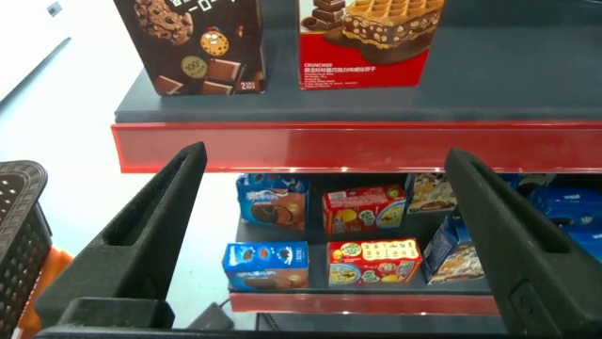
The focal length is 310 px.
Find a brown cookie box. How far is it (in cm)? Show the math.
Pixel: (193, 42)
Edges: (135, 48), (261, 48)
Span in the image = 261 - 135 = 126 px
True span ≈ 8.8 cm
Depth = focal length × true span / span in the image = 310 × 8.8 / 126 = 21.7 cm
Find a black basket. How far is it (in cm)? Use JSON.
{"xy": [19, 234], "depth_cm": 24.2}
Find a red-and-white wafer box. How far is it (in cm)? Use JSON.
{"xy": [366, 42], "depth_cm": 21.5}
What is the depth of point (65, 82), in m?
2.004
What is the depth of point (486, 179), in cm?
10.6
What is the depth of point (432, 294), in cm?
51.5
